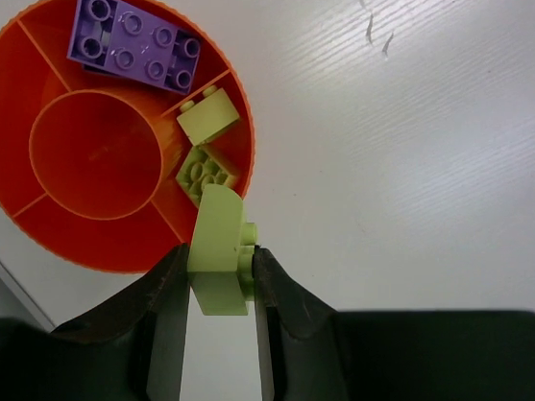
[request] If the yellow-green lego near (223,242) is nudged a bit to the left in the camera view, does the horizontal gap between it and the purple brick near (118,39) shrink?
(A) yes
(B) no
[reply] A
[request] Should a person facing the camera turn left to look at the purple brick near (118,39)?
(A) yes
(B) no
[reply] B
[request] Which way should the round orange bowl near (83,150) slide to get farther from the centre of the photo, left or right?
(A) right
(B) left
[reply] B
